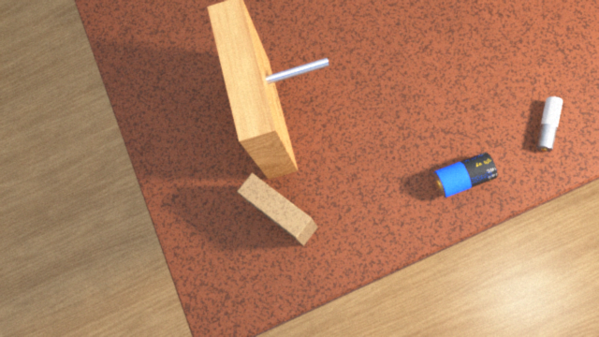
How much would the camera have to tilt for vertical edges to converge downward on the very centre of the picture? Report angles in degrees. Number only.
18
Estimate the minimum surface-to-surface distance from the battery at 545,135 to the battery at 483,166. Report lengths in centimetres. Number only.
4.6
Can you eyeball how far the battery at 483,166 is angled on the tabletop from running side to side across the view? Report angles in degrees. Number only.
20
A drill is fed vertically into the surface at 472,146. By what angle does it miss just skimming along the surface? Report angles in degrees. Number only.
90
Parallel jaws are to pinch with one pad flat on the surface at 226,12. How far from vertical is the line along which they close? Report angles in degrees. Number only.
0
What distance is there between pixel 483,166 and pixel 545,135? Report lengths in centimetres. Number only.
6.8
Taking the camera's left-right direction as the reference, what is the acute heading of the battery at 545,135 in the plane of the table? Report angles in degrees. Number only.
73
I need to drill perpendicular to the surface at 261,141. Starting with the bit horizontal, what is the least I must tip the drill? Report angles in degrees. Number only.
0
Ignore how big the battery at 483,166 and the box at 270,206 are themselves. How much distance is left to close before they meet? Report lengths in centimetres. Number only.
11.8
